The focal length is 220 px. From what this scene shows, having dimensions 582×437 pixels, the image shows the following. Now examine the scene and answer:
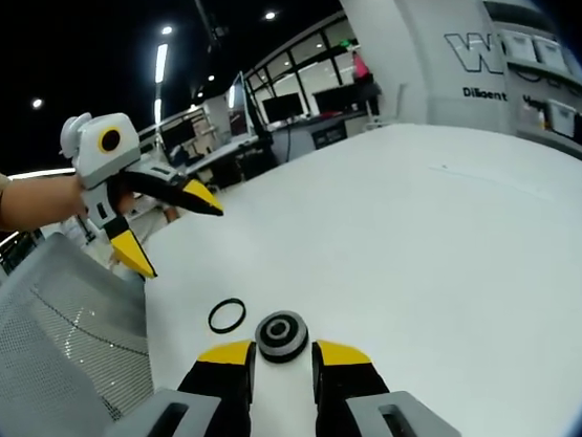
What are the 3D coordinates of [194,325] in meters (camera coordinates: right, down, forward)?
(-0.104, 0.115, 0.204)

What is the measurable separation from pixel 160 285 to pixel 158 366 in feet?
0.503

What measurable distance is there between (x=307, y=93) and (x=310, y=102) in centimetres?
16.5

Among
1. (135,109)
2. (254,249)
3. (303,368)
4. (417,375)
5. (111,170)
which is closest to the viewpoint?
(417,375)

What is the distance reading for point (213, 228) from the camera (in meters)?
0.417

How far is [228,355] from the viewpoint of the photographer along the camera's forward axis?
8.3 centimetres

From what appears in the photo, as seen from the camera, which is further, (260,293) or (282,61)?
(282,61)

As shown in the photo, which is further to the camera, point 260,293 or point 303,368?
point 260,293

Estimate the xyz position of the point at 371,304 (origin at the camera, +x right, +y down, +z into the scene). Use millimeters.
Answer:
(71, 74, 175)

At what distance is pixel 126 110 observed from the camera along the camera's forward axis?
272.0 cm

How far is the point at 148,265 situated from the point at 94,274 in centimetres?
22.4

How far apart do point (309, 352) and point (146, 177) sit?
22.6 centimetres

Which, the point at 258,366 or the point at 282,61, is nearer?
the point at 258,366

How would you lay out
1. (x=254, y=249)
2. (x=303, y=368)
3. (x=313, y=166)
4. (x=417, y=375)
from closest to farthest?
(x=417, y=375), (x=303, y=368), (x=254, y=249), (x=313, y=166)

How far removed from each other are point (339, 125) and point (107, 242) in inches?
86.03

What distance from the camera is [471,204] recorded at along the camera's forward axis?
0.247 meters

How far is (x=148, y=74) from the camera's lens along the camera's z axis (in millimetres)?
2197

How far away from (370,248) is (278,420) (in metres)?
0.198

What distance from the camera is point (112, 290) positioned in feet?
0.814

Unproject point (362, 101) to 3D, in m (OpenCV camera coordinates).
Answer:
(0.738, -1.218, 1.982)

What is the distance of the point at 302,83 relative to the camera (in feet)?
10.875

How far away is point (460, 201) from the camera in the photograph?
0.261 metres

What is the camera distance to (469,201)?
255 millimetres
